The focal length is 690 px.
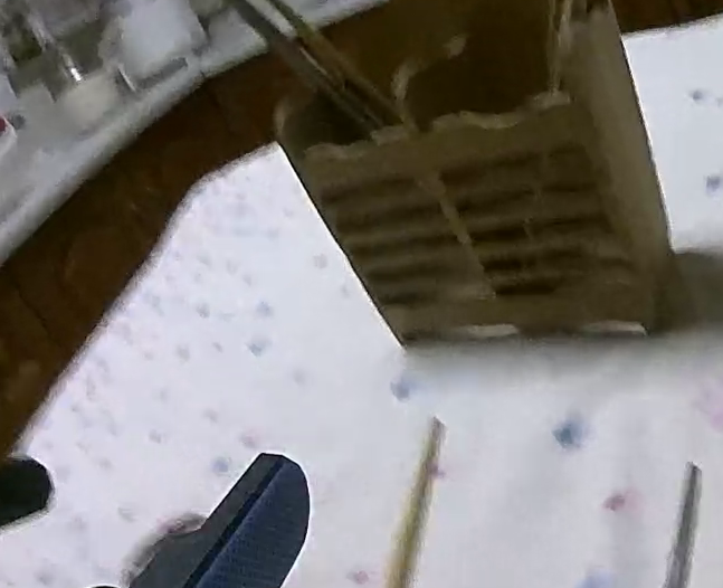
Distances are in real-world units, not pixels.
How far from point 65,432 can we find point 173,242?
257 mm

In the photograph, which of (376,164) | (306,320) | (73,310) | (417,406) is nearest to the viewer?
(376,164)

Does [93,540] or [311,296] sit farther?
[311,296]

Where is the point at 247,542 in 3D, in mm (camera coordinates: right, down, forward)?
(-19, 37, 99)

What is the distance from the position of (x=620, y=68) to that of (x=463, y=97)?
70mm

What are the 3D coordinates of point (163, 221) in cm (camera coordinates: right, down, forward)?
(-43.6, -14.7, 145.1)

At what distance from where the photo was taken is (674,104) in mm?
433

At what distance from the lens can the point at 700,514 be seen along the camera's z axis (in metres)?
0.202

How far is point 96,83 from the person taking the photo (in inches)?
61.70

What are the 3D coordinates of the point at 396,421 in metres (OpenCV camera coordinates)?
(0.015, 0.060, 0.321)

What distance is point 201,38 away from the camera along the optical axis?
1.852 metres

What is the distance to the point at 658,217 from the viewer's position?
0.294m

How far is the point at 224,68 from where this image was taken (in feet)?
5.087

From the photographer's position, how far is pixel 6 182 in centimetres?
123.9

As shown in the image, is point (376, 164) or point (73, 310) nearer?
point (376, 164)

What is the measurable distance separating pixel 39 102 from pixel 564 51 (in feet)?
6.059

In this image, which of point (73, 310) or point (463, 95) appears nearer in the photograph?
point (463, 95)

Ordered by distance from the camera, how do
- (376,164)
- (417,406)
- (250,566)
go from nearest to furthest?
(250,566)
(376,164)
(417,406)

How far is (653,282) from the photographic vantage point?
0.278 m

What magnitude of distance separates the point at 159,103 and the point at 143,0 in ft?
1.565

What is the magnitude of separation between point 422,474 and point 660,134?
10.86 inches

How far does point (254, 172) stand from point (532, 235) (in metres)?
0.510

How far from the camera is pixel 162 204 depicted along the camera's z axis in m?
1.454
